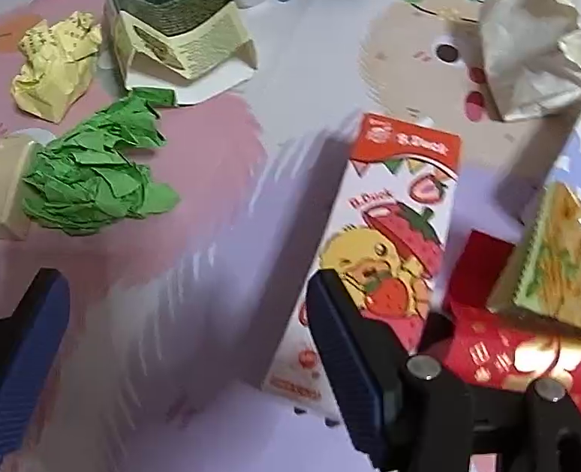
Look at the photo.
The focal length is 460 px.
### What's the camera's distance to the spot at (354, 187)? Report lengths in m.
0.202

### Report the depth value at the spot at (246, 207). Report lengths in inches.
9.6

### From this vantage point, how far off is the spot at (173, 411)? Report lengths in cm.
19.9

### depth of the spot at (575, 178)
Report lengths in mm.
204

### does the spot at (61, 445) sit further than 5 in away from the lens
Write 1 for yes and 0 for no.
1

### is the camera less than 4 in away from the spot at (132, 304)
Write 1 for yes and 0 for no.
0

